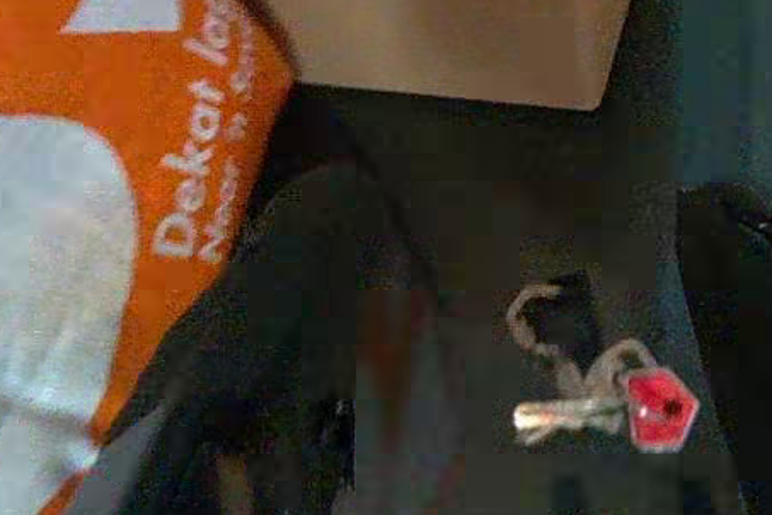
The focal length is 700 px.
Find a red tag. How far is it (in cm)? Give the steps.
Position in the image: (663, 408)
Edge pixels: (660, 368), (667, 453)
Apparent size = sqrt((667 - 660)**2 + (453 - 368)**2) = 85 px
True size ~ 2.4 cm
Depth = focal length * true size / apparent size = 700 * 2.4 / 85 = 19.8 cm
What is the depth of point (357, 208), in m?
0.088
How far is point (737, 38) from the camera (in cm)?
29.0
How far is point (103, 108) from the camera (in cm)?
21.1
